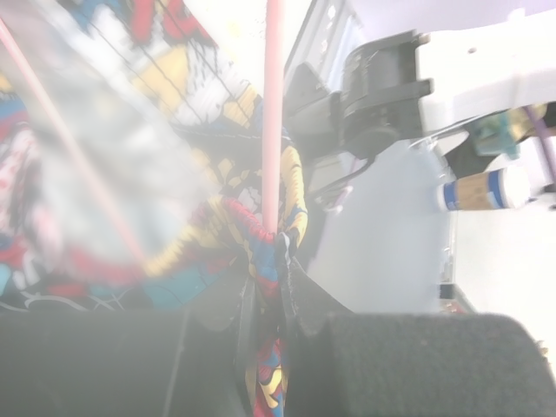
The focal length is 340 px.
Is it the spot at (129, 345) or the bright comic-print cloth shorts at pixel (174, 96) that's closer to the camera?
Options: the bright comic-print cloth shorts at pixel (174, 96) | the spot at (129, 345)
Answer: the spot at (129, 345)
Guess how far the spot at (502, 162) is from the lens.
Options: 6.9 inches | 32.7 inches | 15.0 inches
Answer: 32.7 inches
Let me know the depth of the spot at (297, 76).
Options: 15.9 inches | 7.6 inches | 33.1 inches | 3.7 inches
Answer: 15.9 inches
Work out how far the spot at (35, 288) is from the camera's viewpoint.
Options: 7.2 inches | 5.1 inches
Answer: 7.2 inches
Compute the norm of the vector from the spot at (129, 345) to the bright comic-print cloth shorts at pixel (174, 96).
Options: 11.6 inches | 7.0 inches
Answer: 7.0 inches
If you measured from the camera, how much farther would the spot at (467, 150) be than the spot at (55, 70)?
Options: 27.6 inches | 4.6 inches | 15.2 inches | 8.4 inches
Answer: 27.6 inches
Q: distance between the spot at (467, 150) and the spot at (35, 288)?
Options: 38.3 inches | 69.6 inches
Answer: 38.3 inches
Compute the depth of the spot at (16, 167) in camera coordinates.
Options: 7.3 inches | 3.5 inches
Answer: 7.3 inches
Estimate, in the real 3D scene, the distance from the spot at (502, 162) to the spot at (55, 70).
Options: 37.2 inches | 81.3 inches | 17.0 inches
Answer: 37.2 inches
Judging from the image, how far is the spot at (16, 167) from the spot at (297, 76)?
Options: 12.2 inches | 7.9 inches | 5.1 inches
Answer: 12.2 inches
